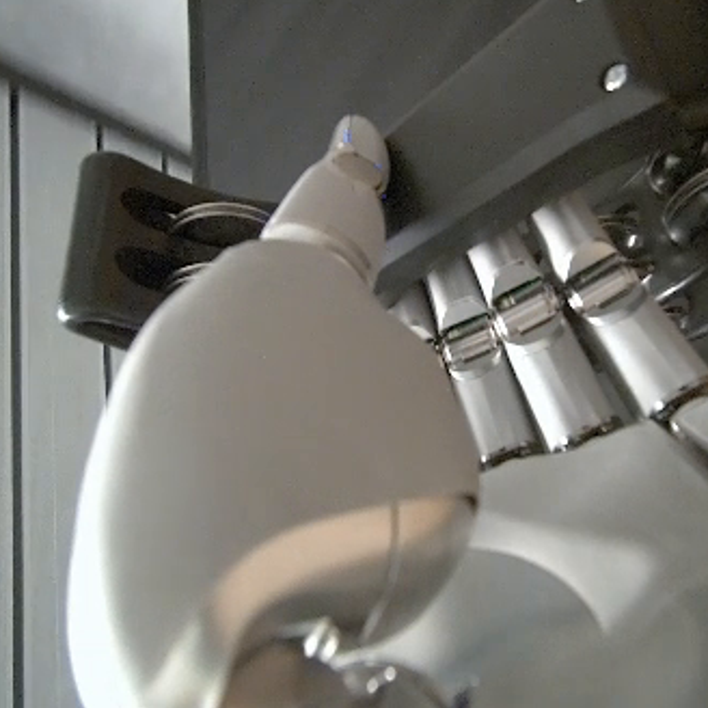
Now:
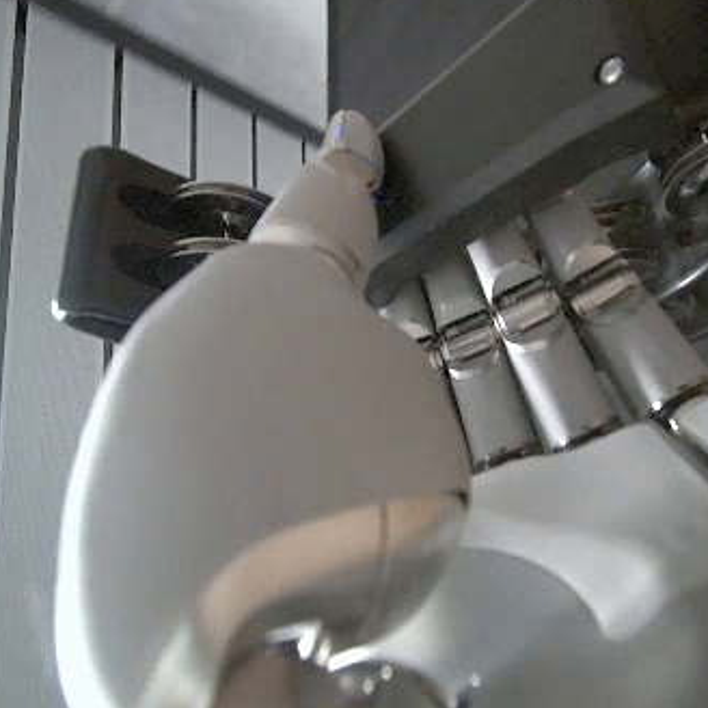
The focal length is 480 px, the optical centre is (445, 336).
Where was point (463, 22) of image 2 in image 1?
[354, 52]
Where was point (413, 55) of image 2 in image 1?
[297, 82]
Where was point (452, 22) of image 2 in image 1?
[341, 50]
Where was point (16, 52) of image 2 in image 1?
out of view
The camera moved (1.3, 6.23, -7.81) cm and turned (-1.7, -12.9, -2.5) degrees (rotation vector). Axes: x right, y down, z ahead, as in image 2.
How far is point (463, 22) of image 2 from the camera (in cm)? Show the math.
In image 1: (354, 52)
Lens distortion: small, but non-square pixels can throw off triangulation
Estimated depth ≈ 73.7 cm
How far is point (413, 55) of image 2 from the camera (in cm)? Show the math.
In image 1: (297, 82)
Lens distortion: small, but non-square pixels can throw off triangulation
Estimated depth ≈ 79.9 cm
